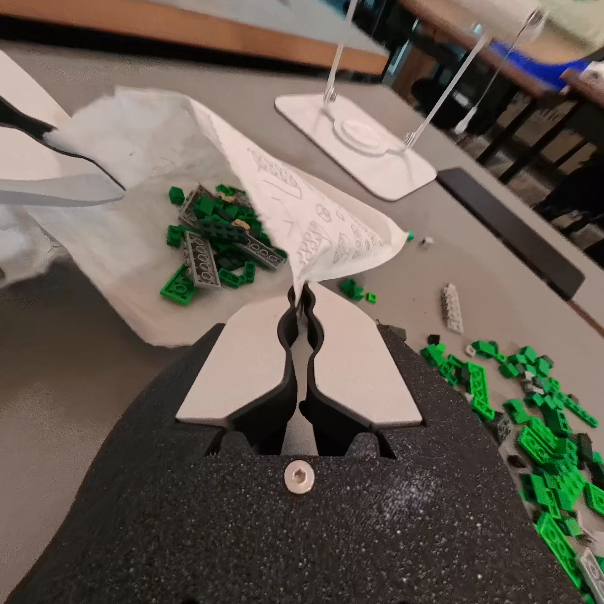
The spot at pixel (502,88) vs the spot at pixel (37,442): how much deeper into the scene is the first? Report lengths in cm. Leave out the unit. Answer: 108.7
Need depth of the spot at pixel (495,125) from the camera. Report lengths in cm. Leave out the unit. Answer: 275.1
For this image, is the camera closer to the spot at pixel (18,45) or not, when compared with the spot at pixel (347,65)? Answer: Yes.
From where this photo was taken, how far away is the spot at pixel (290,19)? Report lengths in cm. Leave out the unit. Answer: 42.6
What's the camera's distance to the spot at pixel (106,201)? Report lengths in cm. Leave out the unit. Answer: 12.9
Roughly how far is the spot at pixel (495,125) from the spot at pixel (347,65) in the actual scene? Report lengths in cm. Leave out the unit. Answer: 338.2
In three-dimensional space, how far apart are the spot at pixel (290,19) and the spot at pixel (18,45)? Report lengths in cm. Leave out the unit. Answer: 38.5
